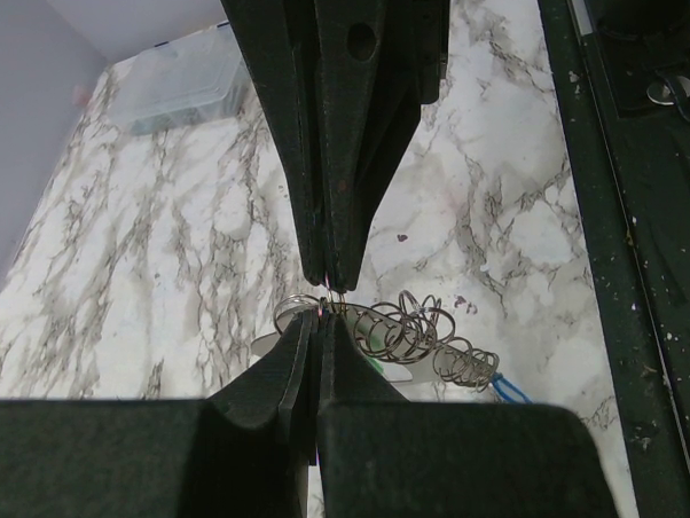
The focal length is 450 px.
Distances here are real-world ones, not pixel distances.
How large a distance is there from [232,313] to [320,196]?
11.94 inches

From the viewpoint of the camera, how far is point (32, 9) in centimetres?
71.2

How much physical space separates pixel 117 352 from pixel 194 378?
0.112m

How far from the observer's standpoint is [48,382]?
475 millimetres

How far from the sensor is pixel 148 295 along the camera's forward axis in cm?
47.9

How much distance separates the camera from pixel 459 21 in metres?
0.497

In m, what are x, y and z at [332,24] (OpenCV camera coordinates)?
(-0.003, -0.061, 0.118)

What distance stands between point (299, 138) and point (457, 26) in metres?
0.440

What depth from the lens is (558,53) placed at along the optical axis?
0.436 m

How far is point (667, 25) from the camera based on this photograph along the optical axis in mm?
371

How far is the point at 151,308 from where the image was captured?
467 millimetres

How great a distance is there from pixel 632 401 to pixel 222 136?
502 mm

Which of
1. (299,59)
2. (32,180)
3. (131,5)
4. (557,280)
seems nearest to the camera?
(299,59)

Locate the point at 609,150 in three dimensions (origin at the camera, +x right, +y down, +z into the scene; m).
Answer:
(0.214, -0.087, 0.363)

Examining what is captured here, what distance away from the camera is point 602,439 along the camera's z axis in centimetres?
26.7

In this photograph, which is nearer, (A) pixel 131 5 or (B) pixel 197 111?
(B) pixel 197 111

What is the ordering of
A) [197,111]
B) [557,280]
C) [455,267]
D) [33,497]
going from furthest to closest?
1. [197,111]
2. [455,267]
3. [557,280]
4. [33,497]

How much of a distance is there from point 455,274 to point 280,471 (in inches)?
12.15

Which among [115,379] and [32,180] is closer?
[115,379]

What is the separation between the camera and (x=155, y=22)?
0.758 m

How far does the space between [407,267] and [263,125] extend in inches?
11.08

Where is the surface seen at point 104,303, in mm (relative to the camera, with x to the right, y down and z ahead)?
(-271, 50, 501)
